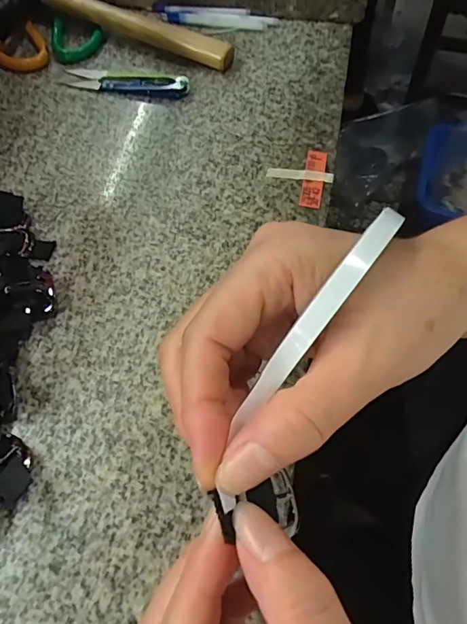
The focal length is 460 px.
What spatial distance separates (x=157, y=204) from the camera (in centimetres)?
34.1

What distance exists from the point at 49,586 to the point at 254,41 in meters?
0.462

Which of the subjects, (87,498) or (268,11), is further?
(268,11)

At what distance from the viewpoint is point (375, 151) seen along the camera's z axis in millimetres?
1353

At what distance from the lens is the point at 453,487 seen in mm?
297

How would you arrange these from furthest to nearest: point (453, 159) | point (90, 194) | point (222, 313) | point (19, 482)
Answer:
point (453, 159) > point (90, 194) > point (19, 482) > point (222, 313)

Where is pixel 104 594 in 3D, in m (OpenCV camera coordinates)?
(-0.061, 0.133, 0.217)

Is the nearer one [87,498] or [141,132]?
[87,498]

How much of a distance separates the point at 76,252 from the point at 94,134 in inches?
4.83

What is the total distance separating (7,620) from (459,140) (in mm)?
1322

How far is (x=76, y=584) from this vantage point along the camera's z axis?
8.63 inches

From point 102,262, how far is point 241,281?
189 millimetres

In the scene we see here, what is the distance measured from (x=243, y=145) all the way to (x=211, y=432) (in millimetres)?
283

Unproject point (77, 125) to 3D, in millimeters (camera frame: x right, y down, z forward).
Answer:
(-132, -158, 388)

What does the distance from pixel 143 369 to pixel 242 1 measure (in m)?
0.393

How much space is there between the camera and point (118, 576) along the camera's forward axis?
0.221 meters

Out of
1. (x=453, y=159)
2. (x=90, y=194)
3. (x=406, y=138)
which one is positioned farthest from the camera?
(x=406, y=138)

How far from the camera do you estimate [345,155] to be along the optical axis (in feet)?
4.018

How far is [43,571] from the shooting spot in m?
0.222

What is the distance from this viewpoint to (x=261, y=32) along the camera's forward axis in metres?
0.446

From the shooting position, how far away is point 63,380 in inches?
10.75

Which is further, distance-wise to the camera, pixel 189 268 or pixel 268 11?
pixel 268 11

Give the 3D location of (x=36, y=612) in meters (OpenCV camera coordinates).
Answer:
(-0.092, 0.140, 0.214)
